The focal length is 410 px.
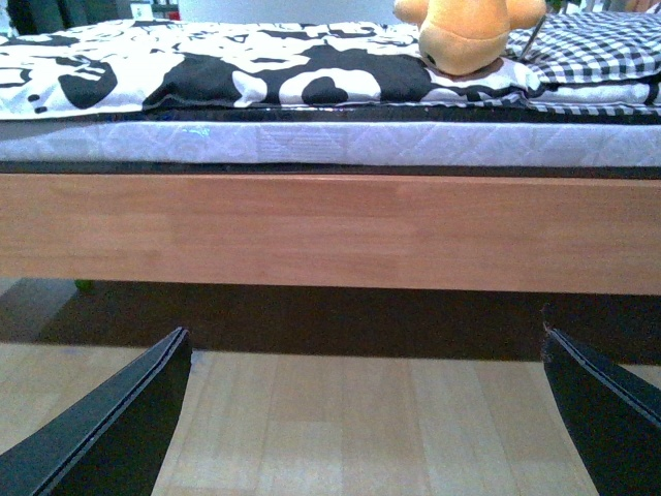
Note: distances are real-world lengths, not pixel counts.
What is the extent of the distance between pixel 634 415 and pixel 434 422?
69.8 cm

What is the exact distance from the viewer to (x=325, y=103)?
0.533m

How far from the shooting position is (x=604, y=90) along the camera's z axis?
0.523 meters

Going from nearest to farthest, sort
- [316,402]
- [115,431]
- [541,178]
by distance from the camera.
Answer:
[115,431], [541,178], [316,402]

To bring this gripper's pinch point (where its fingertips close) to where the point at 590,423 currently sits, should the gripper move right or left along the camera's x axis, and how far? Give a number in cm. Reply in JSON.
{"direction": "right", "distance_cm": 4.6}

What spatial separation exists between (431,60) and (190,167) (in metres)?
0.357

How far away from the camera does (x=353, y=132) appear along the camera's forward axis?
522 millimetres

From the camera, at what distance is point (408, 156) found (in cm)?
53.4

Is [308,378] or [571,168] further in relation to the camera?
[308,378]

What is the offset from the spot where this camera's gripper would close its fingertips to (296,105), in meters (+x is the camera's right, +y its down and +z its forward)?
(-0.052, -0.213, 0.432)

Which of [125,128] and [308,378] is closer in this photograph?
[125,128]

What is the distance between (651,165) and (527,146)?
0.536ft

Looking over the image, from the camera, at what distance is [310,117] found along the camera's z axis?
531 millimetres

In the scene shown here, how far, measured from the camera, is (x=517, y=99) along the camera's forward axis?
523 millimetres

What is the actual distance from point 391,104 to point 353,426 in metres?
0.519

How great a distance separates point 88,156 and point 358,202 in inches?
14.44

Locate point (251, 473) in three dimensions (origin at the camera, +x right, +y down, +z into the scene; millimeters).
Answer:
(-122, 341, 630)

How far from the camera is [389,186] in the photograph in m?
0.518

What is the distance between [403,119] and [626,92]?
0.286 meters

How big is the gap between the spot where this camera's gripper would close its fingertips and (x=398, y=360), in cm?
76.6

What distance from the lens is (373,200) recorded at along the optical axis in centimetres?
52.8

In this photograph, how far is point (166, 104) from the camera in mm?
530

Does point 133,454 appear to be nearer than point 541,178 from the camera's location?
Yes

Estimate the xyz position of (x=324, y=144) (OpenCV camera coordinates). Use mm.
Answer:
(-8, -140, 529)

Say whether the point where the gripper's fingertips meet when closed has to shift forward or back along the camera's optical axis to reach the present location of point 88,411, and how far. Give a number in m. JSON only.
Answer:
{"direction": "back", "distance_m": 0.030}

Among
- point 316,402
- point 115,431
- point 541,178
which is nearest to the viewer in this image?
point 115,431

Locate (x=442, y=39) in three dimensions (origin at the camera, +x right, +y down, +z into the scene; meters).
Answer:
(0.144, -0.275, 0.527)
